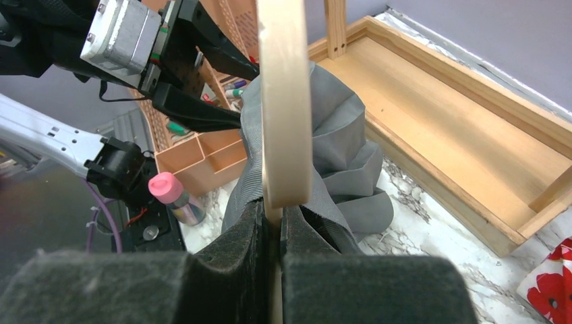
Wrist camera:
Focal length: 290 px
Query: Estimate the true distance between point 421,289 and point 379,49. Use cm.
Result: 78.2 cm
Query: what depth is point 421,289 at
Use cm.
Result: 3.1 cm
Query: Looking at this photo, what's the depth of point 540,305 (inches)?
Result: 13.9 in
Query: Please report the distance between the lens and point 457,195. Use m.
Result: 0.430 m
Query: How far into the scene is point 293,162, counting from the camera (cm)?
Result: 8.3 cm
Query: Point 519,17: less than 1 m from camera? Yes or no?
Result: yes
